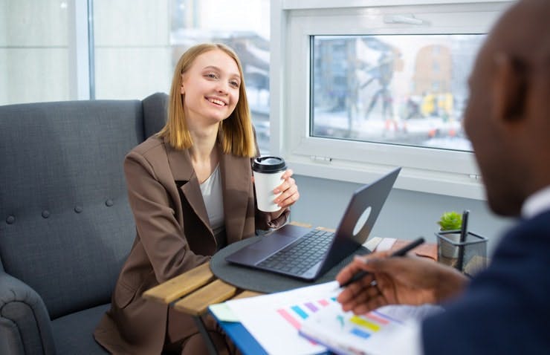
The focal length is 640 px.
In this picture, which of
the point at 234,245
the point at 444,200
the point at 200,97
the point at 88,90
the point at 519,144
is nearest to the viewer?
the point at 519,144

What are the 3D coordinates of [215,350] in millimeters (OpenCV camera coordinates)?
(-120, 354, 1299)

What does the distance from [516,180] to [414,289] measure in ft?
1.52

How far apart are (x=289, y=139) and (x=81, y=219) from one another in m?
0.91

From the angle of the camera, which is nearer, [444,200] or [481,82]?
[481,82]

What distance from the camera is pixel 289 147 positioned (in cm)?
257

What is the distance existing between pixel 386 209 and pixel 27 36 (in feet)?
6.78

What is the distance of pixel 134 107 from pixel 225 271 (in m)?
1.01

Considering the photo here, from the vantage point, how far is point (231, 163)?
1.92 m

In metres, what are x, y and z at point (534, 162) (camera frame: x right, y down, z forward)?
(0.24, -0.01, 0.59)

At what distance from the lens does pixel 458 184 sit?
6.92 ft

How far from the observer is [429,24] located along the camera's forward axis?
2160mm

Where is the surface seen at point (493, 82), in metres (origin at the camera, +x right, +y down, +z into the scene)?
(0.21, -0.09, 0.62)

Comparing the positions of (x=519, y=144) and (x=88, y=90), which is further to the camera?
(x=88, y=90)

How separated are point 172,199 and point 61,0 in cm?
188

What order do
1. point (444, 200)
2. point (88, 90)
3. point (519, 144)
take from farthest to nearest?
point (88, 90) > point (444, 200) > point (519, 144)

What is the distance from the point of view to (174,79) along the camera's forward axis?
6.18ft

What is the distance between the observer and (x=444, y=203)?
218 centimetres

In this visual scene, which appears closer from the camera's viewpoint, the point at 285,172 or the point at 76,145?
the point at 285,172

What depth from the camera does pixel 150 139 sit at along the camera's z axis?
5.89 ft

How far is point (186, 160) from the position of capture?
1780 mm

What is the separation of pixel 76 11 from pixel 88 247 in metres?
1.53

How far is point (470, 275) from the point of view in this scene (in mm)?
1329
